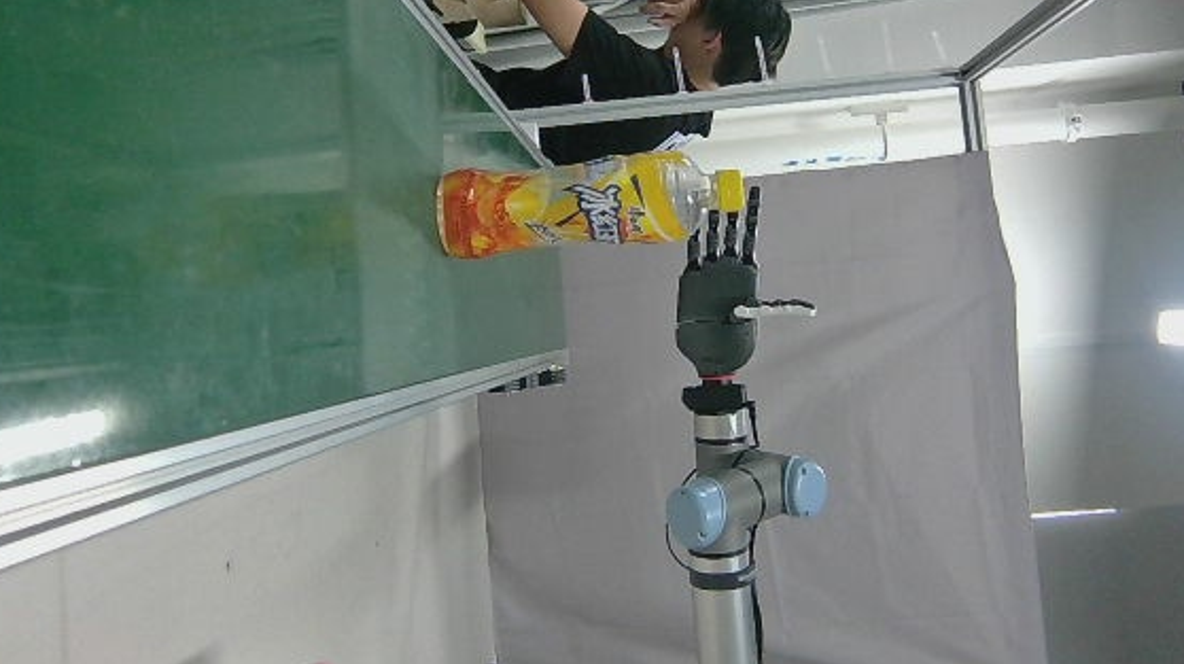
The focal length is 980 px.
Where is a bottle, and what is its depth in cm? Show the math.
Location: (648, 196)
Edge pixels: (587, 165), (594, 241)
Span in the image = √((594 − 587)² + (241 − 165)²) = 76 px
Real span ≈ 5.7 cm
Distance from the camera = focal length × real span ÷ span in the image = 980 × 5.7 ÷ 76 = 73.5 cm
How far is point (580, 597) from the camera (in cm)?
166.4
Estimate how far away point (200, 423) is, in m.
0.320
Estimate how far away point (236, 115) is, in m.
0.369
